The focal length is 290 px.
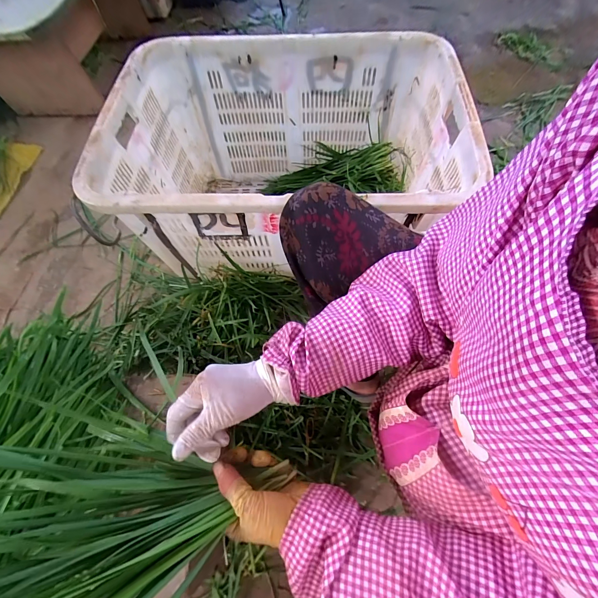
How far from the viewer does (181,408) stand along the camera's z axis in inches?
11.47

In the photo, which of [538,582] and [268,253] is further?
[268,253]

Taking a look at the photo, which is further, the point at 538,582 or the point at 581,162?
the point at 538,582

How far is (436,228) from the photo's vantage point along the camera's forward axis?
337mm

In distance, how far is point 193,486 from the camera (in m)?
0.291

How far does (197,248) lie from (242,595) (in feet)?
2.116

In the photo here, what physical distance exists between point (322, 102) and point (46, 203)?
89.4 centimetres

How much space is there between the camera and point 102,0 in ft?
3.643

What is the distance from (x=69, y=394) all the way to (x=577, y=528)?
1.865ft

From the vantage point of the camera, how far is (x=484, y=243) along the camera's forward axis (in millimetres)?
239

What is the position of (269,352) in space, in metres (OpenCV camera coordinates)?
(-0.031, 0.057, 0.310)

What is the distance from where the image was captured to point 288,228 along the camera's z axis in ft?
1.242

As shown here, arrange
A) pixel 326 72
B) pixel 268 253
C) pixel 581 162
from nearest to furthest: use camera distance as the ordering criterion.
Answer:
pixel 581 162
pixel 268 253
pixel 326 72

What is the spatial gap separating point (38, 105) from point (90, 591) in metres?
1.439

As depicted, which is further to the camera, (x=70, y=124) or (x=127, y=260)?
(x=70, y=124)

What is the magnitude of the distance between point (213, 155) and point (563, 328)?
3.053 feet

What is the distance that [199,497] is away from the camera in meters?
0.287

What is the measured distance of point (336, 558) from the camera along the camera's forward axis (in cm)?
25.1

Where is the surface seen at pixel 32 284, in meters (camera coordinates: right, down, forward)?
(-0.733, -0.039, 0.806)

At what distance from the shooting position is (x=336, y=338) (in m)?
0.315

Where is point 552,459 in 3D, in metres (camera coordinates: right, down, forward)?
(0.132, 0.084, 0.153)

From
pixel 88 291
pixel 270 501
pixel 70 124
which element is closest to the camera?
pixel 270 501

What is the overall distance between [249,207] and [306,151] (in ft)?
1.720
